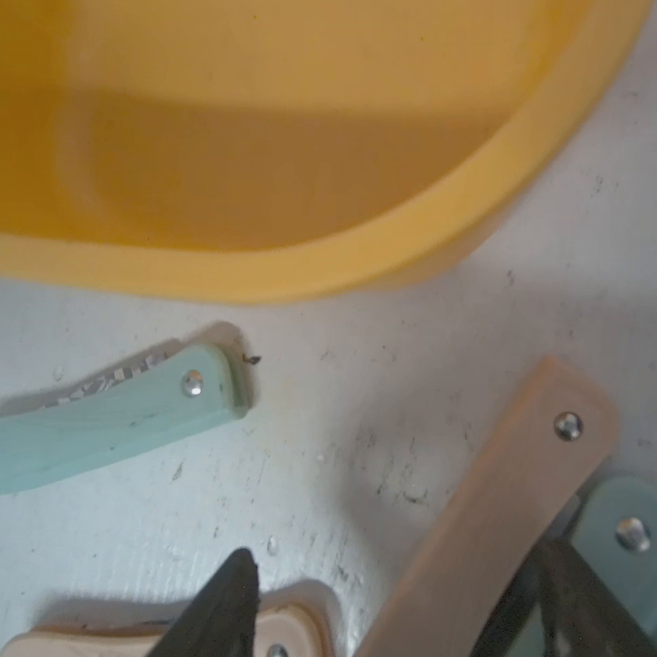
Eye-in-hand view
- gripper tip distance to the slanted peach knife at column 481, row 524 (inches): 1.0
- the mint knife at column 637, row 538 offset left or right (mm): 54 right
